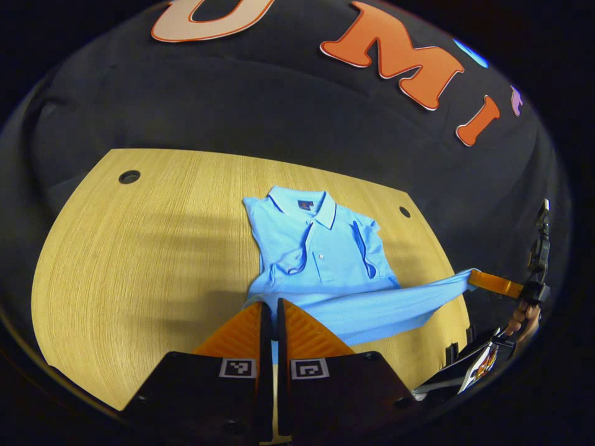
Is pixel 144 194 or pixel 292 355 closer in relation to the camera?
pixel 292 355

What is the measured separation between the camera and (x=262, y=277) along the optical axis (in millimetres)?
297

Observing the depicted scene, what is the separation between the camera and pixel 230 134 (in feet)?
1.537

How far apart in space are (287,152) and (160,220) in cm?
41.1

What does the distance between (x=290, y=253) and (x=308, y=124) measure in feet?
1.205

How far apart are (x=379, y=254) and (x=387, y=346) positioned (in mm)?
230

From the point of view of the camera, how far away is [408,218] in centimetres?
64.6

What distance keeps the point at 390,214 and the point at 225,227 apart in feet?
1.687

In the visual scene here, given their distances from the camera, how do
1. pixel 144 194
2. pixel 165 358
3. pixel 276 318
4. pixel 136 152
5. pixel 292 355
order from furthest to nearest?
pixel 136 152, pixel 144 194, pixel 276 318, pixel 292 355, pixel 165 358

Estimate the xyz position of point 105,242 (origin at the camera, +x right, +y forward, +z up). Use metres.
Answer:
(-0.334, 0.224, -0.038)

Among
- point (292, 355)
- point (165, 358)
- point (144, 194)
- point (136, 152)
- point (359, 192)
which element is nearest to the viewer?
point (165, 358)

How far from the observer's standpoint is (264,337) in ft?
0.298

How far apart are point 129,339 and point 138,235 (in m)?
0.205

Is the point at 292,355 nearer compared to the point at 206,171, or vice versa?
the point at 292,355

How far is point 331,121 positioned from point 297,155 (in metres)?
0.169

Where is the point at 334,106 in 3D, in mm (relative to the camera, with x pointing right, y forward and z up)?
(99, 398, 320)

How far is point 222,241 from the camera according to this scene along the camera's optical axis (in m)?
0.329

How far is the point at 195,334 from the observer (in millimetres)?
203

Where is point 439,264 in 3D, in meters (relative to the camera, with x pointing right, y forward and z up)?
(0.494, 0.541, -0.154)

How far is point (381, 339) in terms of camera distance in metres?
0.279

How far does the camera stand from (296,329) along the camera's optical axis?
0.102 meters

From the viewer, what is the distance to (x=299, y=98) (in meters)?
0.377

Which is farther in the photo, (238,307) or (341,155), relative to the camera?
(341,155)
